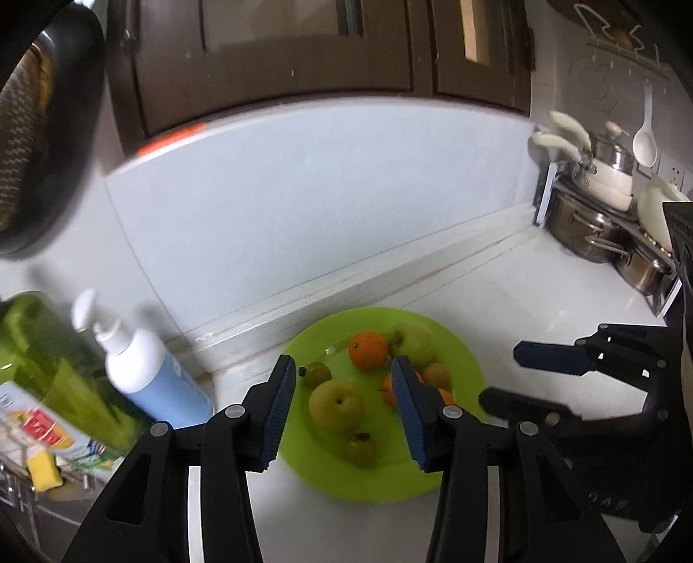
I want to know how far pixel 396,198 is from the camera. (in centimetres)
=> roughly 29.9 cm
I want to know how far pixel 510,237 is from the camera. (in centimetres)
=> roughly 47.0 cm
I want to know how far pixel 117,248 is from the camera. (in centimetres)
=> roughly 16.9 cm
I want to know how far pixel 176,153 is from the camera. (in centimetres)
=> roughly 16.0 cm
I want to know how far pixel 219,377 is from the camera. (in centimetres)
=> roughly 28.6 cm
